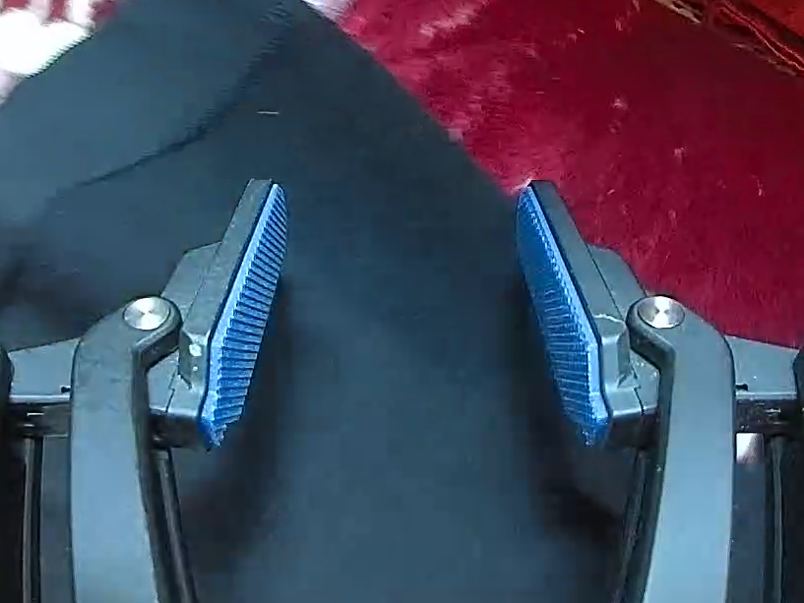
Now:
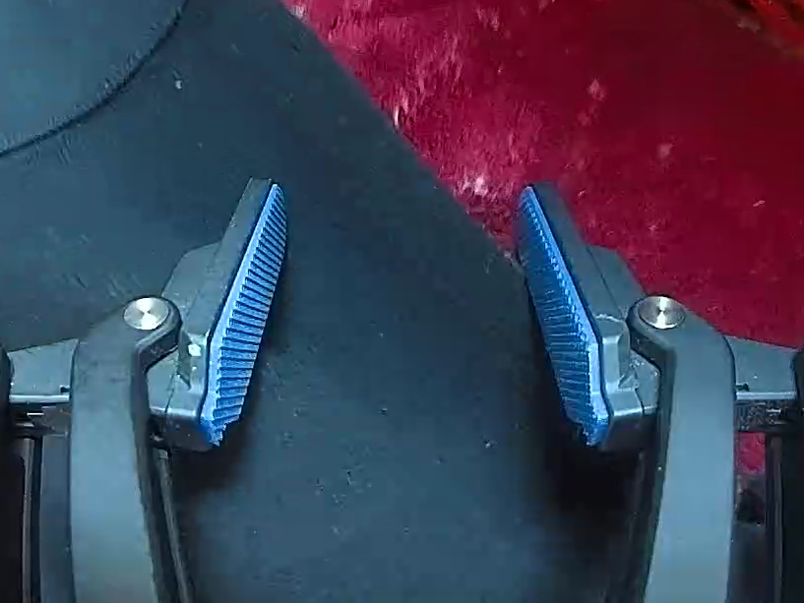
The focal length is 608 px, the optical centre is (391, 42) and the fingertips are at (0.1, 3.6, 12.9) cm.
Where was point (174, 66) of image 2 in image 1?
[268, 100]
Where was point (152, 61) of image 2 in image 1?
[250, 97]
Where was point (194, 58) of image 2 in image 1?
[285, 89]
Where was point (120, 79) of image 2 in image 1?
[220, 108]
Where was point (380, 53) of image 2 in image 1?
[440, 83]
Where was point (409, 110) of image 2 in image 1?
[470, 130]
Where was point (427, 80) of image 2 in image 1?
[481, 104]
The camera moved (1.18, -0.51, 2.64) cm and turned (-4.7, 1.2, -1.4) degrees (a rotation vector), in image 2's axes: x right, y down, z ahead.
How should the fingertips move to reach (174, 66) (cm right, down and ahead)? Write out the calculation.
Same point in image 1: (268, 100)
Lens distortion: too large to triangulate
Depth ~ 13.1 cm
Right of the camera ~ -4.9 cm
Down from the camera ~ 0.5 cm
Offset = (right, down, depth) - fingertips = (-4.9, 0.5, 13.1) - (0.1, 3.6, 12.9) = (-5.0, -3.1, 0.2) cm
Between the fingers? no
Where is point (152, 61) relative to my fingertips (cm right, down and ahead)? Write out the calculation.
Same point in image 1: (250, 97)
Lens distortion: too large to triangulate
Depth ~ 13.1 cm
Right of the camera ~ -5.5 cm
Down from the camera ~ 0.4 cm
Offset = (right, down, depth) - fingertips = (-5.5, 0.4, 13.1) - (0.1, 3.6, 12.9) = (-5.6, -3.2, 0.2) cm
Between the fingers? no
